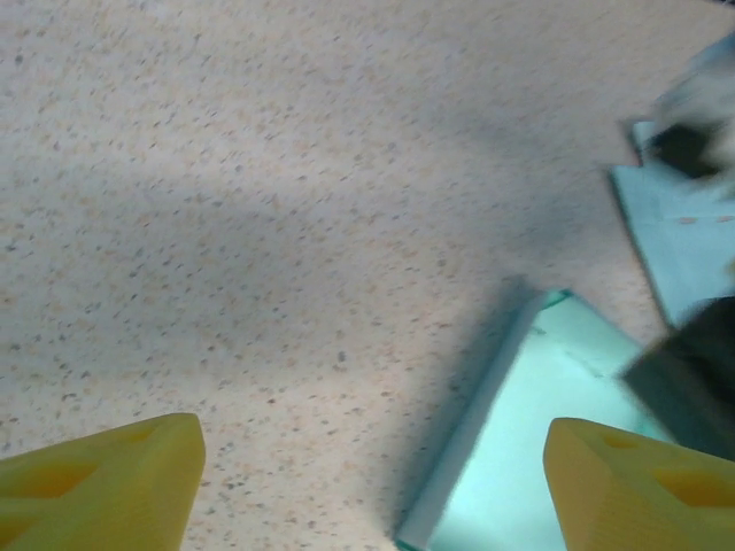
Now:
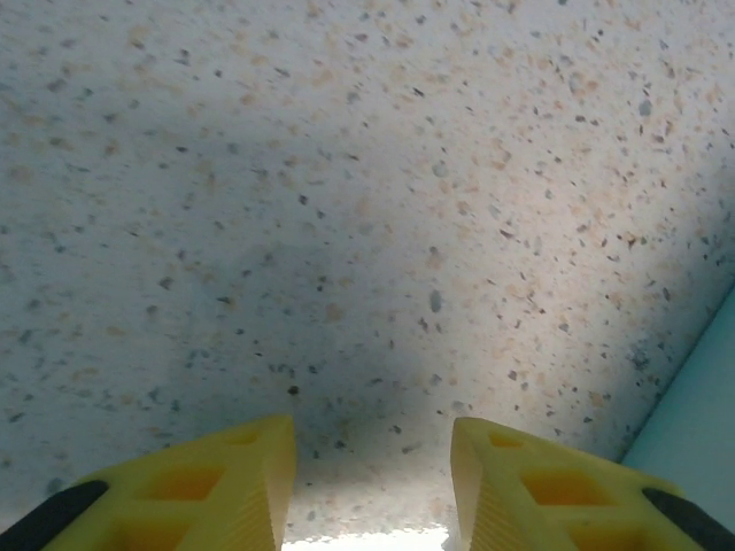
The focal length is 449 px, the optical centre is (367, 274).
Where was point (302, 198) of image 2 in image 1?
[275, 308]
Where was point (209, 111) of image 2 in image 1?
[233, 272]
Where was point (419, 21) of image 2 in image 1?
[328, 230]
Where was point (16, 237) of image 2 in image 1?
[144, 328]
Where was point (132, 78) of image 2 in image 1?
[199, 259]
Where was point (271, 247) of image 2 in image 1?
[261, 331]
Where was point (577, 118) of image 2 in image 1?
[407, 269]
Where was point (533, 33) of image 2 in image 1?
[382, 232]
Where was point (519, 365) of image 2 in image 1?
[387, 389]
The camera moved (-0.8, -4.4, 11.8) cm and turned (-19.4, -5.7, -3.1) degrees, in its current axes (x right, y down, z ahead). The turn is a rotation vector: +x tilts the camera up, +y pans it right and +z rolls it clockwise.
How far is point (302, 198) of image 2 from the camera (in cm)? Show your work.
Same point in image 1: (275, 308)
Lens distortion: small
Without the rotation = (275, 308) rotated by (19.4, 5.7, 3.1) degrees = (321, 150)
Parallax in y = 150 − 198 = -48 px
Pixels from centre = 150 − 274 = -124 px
Depth = (focal length × move down − pixels from centre × move ahead) / parallax = (449 × (-4.4) − (-124) × 11.8) / (-48) = (-1975.6 − (-1463.2)) / (-48) = -512.4 / (-48) = 10.7 cm
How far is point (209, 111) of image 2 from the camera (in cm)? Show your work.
Same point in image 1: (233, 272)
Lens distortion: small
Without the rotation = (233, 272) rotated by (19.4, 5.7, 3.1) degrees = (278, 109)
Parallax in x = 278 − 209 = 69 px
Pixels from centre = 278 − 367 = -89 px
Depth = (focal length × move right − pixels from centre × move ahead) / parallax = (449 × (-0.8) − (-89) × 11.8) / 69 = (-359.2 − (-1050.2)) / 69 = 691 / 69 = 10.0 cm
